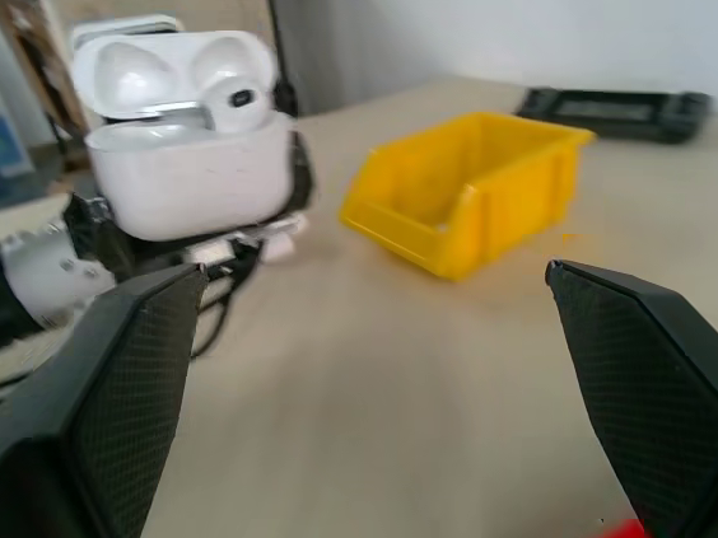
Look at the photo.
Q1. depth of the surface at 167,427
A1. Around 0.079 m

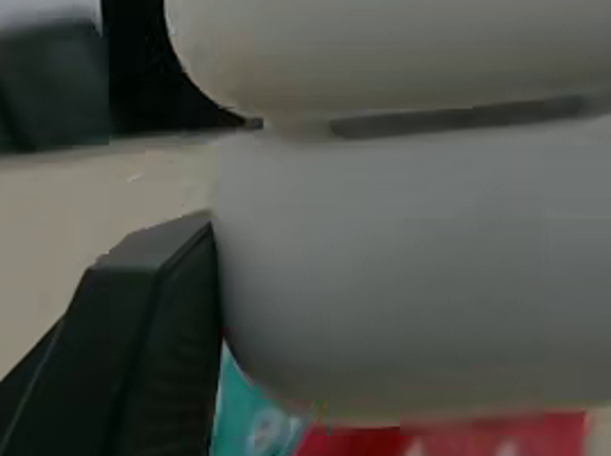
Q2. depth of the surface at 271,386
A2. Around 0.095 m

